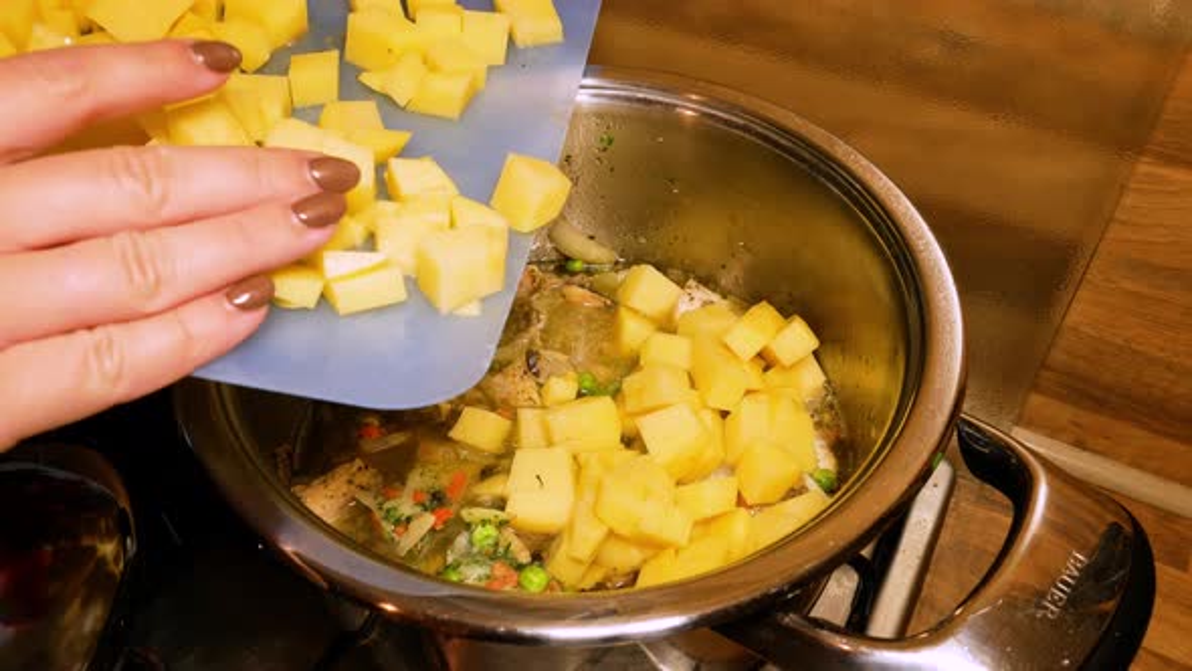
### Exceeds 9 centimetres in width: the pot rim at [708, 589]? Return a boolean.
True

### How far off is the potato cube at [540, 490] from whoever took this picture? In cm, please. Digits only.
49.2

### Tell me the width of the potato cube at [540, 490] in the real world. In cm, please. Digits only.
2.2

